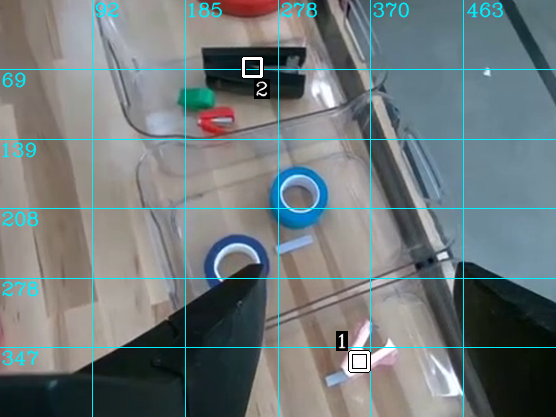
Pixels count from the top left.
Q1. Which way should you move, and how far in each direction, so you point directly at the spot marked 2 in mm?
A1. 96 to the left and 34 up

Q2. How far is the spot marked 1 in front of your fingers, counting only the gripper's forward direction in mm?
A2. 245

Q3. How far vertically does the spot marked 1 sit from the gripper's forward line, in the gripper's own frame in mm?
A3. 236 down

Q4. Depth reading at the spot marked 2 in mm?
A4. 486

